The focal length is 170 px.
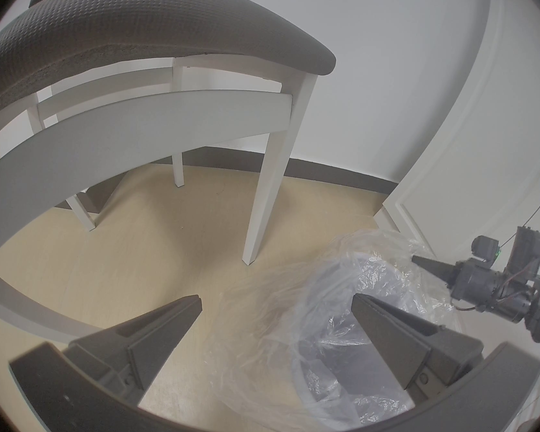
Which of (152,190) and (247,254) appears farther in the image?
(152,190)

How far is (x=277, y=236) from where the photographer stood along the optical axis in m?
0.509

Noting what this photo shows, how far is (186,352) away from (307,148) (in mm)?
746

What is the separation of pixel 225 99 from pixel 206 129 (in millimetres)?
24

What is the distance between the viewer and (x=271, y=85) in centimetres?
45.0

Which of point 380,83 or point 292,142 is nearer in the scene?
point 292,142

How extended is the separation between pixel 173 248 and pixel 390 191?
44.13 inches

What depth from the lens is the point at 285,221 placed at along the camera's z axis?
556mm

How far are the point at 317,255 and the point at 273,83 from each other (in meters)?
0.564

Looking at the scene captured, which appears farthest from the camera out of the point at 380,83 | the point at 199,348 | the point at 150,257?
the point at 380,83

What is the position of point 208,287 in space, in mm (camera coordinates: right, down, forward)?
(-146, 167, 363)

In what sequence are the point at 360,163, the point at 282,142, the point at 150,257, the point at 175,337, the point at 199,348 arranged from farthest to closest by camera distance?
the point at 360,163
the point at 150,257
the point at 199,348
the point at 282,142
the point at 175,337

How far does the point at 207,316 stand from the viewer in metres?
0.322

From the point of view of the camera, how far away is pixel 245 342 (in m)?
0.298

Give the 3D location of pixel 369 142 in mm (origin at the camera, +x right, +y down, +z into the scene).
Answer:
(437, -324, 625)

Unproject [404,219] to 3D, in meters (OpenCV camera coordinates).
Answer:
(0.499, 0.013, 0.514)

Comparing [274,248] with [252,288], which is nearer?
[252,288]

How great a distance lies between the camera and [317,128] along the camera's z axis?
0.578m

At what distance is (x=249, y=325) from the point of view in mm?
325

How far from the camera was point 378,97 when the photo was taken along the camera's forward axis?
1.557 feet

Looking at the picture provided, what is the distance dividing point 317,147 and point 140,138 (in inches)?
26.51

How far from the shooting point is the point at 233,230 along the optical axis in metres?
0.484

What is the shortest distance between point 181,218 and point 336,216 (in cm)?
55.7
